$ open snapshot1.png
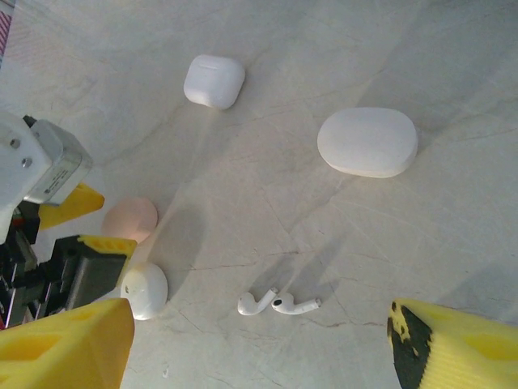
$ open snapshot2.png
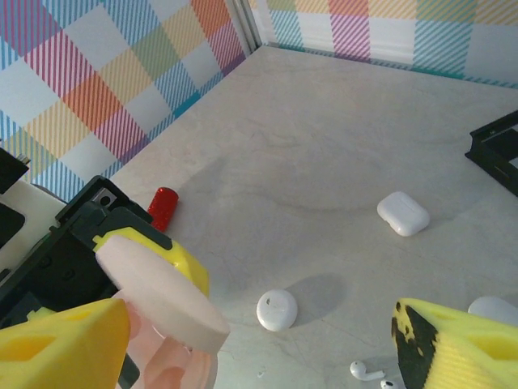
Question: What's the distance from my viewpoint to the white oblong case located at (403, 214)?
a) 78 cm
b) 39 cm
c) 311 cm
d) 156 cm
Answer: b

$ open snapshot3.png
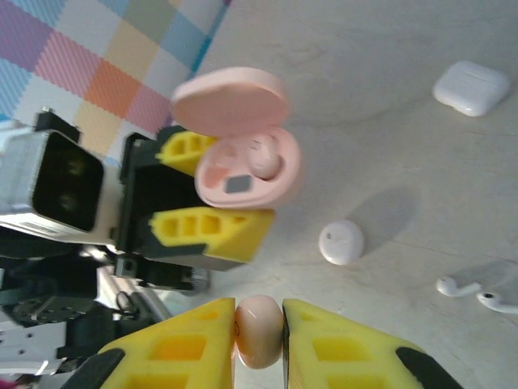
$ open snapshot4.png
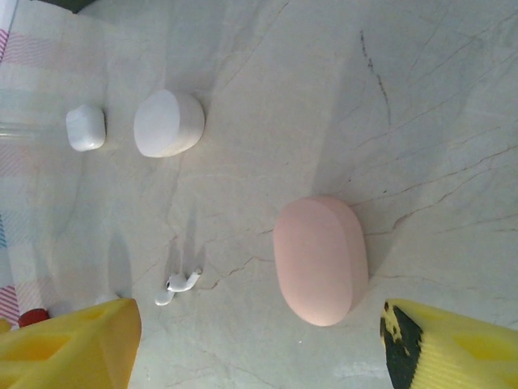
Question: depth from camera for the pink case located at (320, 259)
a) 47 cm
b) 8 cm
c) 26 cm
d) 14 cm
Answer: d

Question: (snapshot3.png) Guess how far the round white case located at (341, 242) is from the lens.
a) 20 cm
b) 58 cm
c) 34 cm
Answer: c

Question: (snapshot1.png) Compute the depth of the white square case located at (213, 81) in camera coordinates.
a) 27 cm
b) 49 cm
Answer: a

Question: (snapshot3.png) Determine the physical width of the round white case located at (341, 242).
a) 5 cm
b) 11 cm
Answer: a

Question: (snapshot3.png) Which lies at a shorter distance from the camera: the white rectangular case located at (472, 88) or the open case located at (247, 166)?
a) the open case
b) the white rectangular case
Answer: a

